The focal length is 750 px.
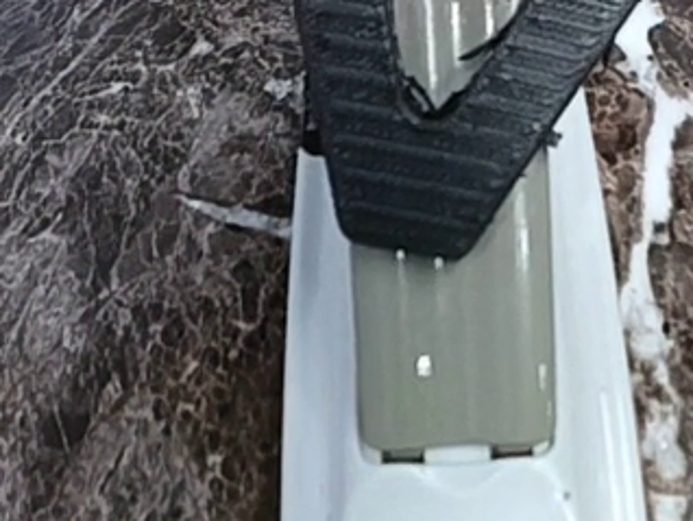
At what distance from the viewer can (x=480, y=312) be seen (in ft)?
0.279

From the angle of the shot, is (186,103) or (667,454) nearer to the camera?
(667,454)

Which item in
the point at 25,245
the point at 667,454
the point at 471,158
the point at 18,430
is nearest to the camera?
the point at 471,158

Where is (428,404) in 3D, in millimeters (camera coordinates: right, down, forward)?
(10, 17, 87)

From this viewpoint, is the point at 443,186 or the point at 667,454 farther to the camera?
the point at 667,454

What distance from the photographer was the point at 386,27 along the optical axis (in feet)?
0.255

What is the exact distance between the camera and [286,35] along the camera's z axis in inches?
6.34

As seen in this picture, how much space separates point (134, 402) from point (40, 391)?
0.020 m

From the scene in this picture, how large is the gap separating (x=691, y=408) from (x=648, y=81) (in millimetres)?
69

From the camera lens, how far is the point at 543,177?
0.086 metres

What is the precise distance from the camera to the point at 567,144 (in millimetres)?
113

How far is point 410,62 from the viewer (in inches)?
3.29

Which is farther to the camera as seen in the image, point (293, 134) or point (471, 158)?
point (293, 134)

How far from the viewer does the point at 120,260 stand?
138 millimetres

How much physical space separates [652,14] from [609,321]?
3.42 inches

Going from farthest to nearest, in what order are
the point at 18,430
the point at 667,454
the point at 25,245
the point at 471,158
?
the point at 25,245 → the point at 18,430 → the point at 667,454 → the point at 471,158

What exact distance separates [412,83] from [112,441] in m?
0.078

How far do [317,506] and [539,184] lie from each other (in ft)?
0.161

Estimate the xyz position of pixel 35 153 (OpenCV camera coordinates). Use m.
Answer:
(-0.069, -0.025, 0.157)

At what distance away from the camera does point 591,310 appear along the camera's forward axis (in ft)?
0.326

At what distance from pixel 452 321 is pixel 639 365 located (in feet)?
0.145

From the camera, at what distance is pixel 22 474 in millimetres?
120

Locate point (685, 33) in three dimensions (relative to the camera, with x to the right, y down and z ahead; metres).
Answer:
(0.071, -0.051, 0.146)
